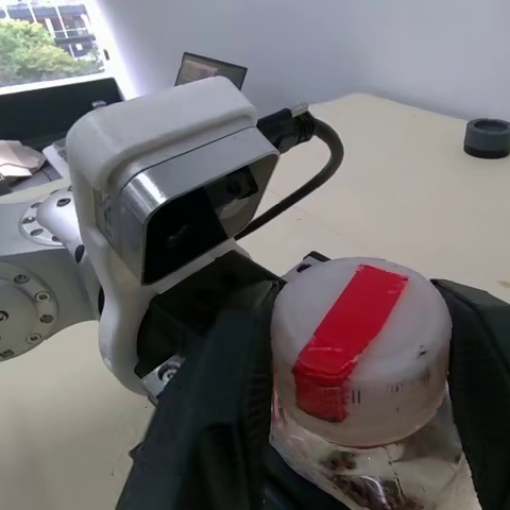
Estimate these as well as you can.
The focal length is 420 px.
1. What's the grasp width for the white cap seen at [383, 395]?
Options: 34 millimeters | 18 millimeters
34 millimeters
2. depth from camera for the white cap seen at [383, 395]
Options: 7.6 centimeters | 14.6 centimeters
7.6 centimeters
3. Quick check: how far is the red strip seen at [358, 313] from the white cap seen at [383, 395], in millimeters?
16 millimeters
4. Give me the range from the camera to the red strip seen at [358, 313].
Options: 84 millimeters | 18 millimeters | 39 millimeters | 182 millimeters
84 millimeters
